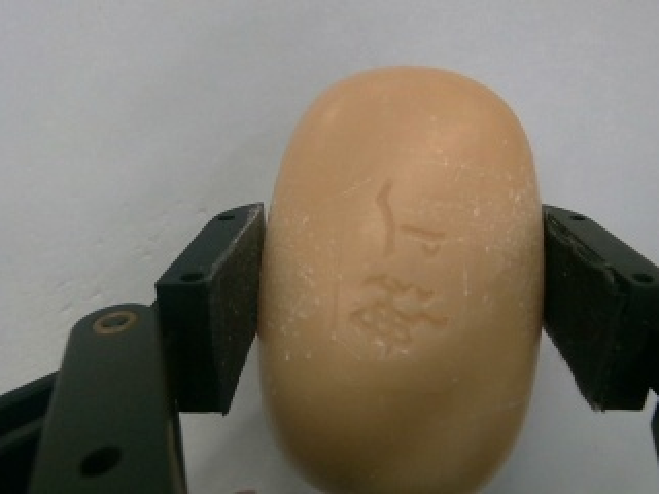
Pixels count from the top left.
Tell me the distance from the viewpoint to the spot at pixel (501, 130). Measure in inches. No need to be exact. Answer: 4
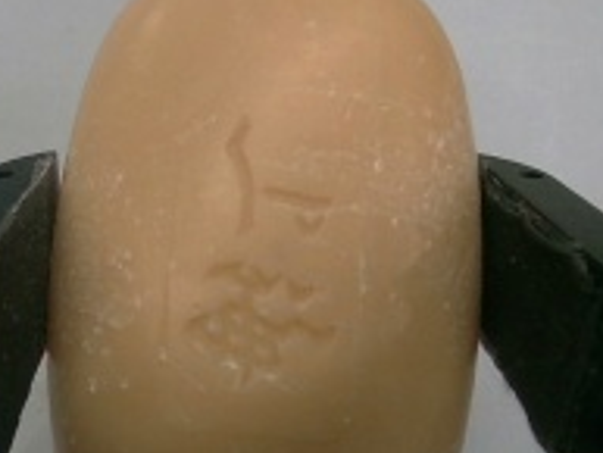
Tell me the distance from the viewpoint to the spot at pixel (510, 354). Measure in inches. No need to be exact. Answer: 4
